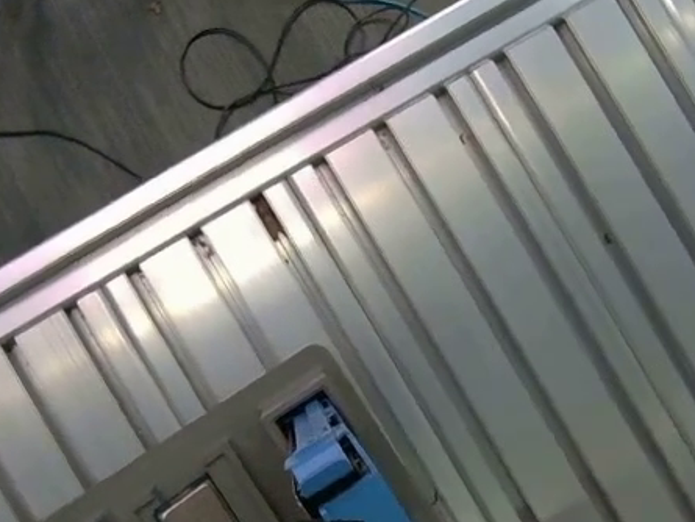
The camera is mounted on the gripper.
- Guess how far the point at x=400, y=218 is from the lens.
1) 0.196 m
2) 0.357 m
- 2) 0.357 m
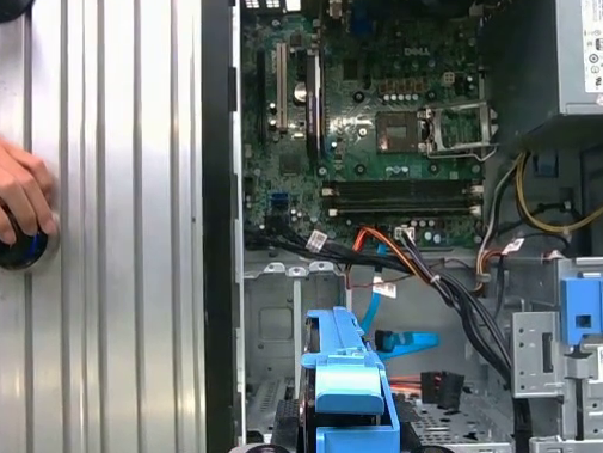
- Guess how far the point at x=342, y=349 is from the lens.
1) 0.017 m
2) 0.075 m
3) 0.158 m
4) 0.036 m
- 3) 0.158 m
